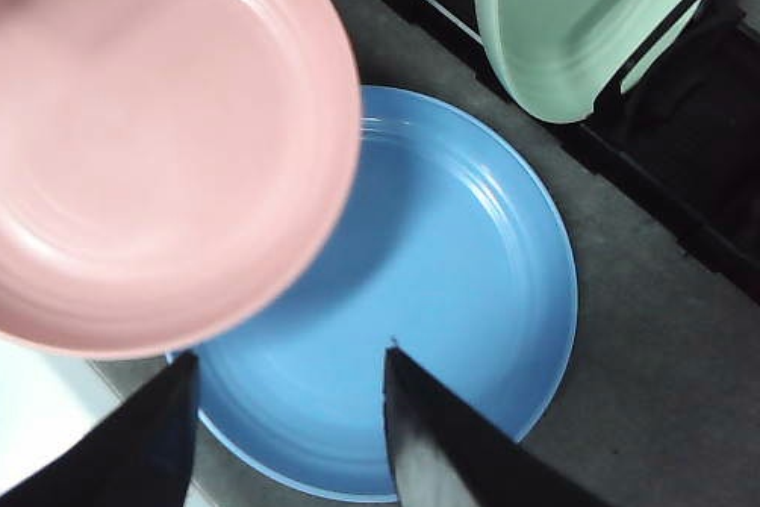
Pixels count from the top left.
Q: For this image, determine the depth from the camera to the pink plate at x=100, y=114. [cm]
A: 27.9cm.
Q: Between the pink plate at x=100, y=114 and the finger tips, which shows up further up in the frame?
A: The pink plate at x=100, y=114.
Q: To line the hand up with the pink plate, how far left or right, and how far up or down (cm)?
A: 7.7cm left, 0.8cm up.
